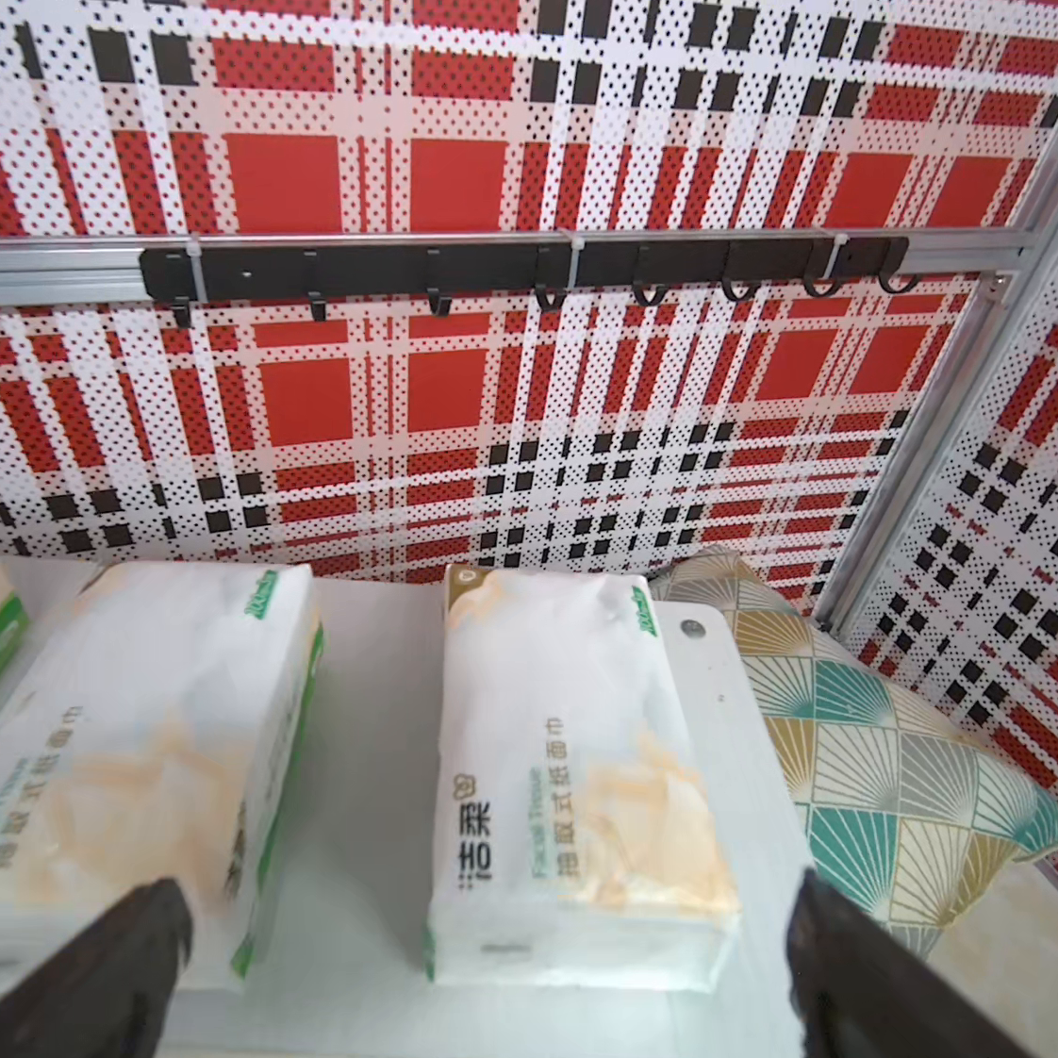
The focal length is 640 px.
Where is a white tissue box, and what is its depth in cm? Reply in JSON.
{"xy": [583, 875], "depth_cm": 17.8}
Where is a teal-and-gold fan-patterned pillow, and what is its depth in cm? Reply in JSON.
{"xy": [922, 812], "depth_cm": 48.3}
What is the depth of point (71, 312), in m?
0.416
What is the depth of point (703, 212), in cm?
50.9
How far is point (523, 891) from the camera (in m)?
0.175
